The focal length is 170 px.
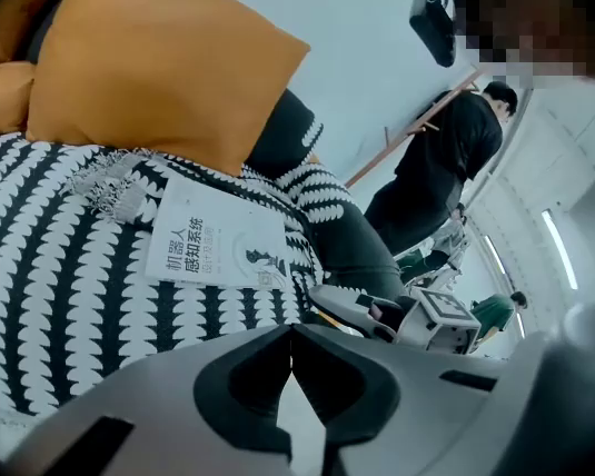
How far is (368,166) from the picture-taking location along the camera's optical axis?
0.76m

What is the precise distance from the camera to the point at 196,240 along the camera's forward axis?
23.9cm

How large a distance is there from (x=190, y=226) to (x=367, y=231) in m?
0.43

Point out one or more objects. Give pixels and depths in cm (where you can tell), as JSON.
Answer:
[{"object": "orange cushion", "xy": [159, 66]}, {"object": "book", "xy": [215, 248], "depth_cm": 25.8}]

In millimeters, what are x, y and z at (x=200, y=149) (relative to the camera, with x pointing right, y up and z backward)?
(-200, 185, -298)

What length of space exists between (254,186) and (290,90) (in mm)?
383

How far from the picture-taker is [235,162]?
387 millimetres

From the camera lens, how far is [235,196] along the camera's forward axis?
340 millimetres

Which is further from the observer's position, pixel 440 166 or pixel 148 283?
pixel 440 166

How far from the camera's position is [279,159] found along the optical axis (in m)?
0.57

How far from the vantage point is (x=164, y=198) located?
0.739ft

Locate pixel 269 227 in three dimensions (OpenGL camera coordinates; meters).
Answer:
(-0.063, 0.024, -0.377)

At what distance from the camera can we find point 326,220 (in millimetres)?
507

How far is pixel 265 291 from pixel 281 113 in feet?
1.75

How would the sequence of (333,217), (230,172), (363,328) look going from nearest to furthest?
1. (363,328)
2. (230,172)
3. (333,217)

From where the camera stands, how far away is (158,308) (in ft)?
0.55

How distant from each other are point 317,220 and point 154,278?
44.0 centimetres

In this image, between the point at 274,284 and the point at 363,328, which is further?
the point at 274,284
